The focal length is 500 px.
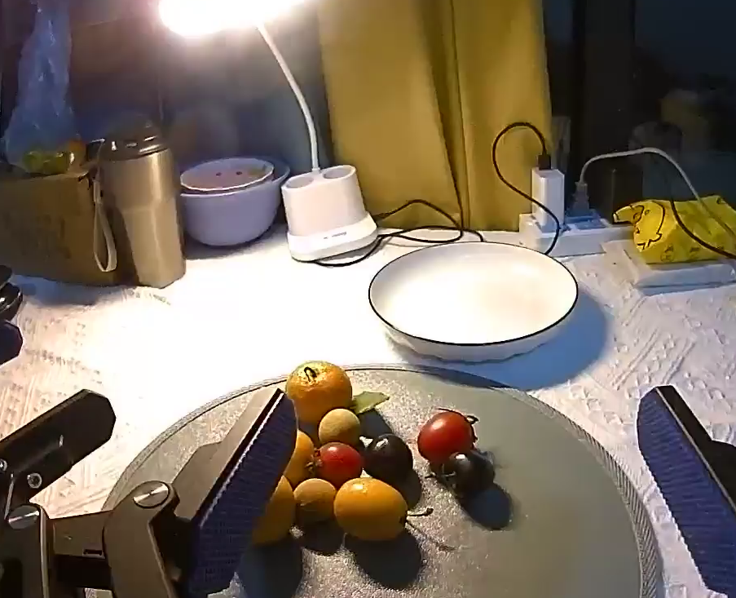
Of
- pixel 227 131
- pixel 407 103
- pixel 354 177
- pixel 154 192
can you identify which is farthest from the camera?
pixel 227 131

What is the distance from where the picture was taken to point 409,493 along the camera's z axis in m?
0.27

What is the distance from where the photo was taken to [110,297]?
19.86 inches

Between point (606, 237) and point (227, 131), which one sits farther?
point (227, 131)

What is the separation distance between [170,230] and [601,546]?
479 millimetres

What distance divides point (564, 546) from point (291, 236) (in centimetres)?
46.3

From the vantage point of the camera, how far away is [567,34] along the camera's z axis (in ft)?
1.62

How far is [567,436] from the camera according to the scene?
0.942ft

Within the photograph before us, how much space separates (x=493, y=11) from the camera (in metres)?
0.44

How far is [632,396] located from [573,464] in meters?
0.08

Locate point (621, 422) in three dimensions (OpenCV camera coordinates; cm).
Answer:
(16.1, 8.4, 29.1)

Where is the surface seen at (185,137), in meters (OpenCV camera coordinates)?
(-0.260, -0.213, 0.639)

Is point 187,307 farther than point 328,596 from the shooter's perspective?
Yes

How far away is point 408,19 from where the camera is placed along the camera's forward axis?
1.495ft

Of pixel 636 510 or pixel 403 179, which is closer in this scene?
pixel 636 510

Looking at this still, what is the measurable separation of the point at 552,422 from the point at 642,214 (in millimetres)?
268

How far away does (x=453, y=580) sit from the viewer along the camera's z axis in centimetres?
21.6

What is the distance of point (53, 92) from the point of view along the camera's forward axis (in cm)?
48.7

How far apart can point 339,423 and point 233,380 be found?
12.3 centimetres

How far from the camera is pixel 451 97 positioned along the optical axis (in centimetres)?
51.8

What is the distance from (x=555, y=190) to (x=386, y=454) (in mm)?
358

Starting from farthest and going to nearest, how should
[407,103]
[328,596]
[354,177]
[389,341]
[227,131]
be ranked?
[227,131] > [354,177] > [407,103] > [389,341] > [328,596]

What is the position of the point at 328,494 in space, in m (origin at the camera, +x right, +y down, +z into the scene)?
(-0.025, 0.104, 0.255)
